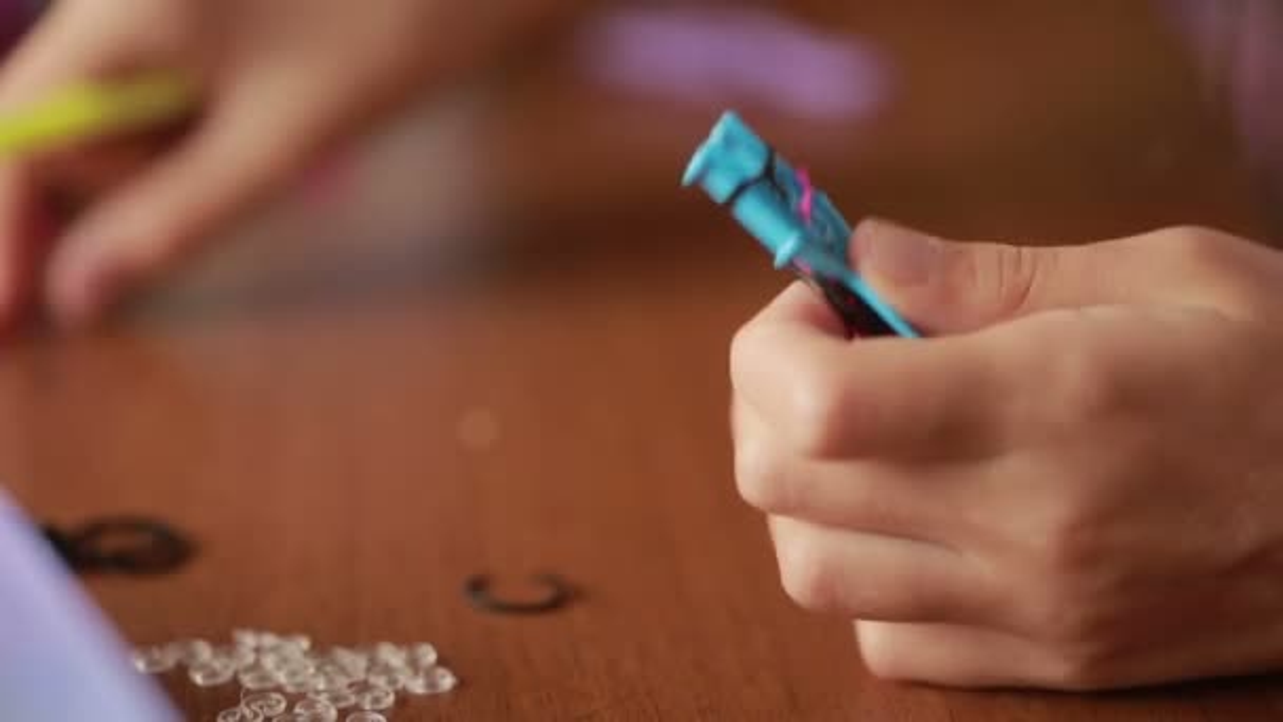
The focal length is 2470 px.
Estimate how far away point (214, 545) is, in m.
0.55
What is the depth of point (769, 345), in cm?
43.7
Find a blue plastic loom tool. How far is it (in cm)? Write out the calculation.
Location: (786, 224)
Opposite edges: (710, 134), (906, 336)
Span in pixels = sqrt((906 - 710)^2 + (336 - 134)^2) = 281 px
Actual span: about 4.9 cm
Distance from the camera = focal length * actual span / span in pixels = 2470 * 4.9 / 281 = 43.1 cm
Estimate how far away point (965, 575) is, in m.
0.45
